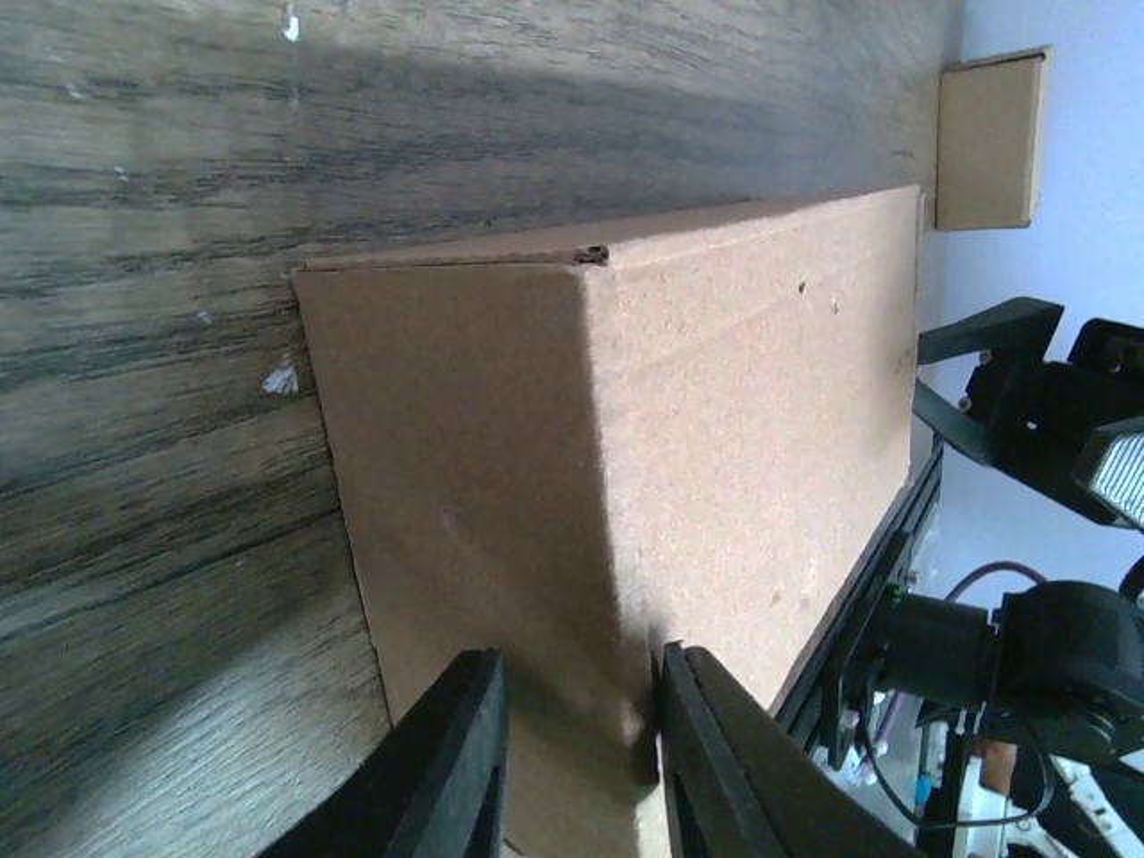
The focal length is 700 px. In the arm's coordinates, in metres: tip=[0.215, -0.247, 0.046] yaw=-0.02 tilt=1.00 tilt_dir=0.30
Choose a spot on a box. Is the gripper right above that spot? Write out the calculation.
Box: at (621, 437)
Going straight down, the gripper lands at: (583, 690)
Gap right in the image: about -0.009 m (as if seen from straight overhead; perspective puts the point's pixel right of the landing spot)
Gap up in the image: about 0.037 m
Image right, in the arm's axes = (cos(yaw), sin(yaw)) = (cos(-0.02), sin(-0.02)) = (1.000, -0.020)
Image up, in the arm's axes = (-sin(yaw), cos(yaw)) = (0.020, 1.000)
Move = gap right * image right + gap up * image up = -0.009 * (1.000, -0.020) + 0.037 * (0.020, 1.000) = (-0.008, 0.037) m
Target = tip + move = (0.215, -0.247) + (-0.008, 0.037) = (0.207, -0.210) m
Length of the move = sqrt((-0.008)^2 + 0.037^2) = 0.038 m
Lined up (within 0.02 m)? 0.038 >= 0.02, so no
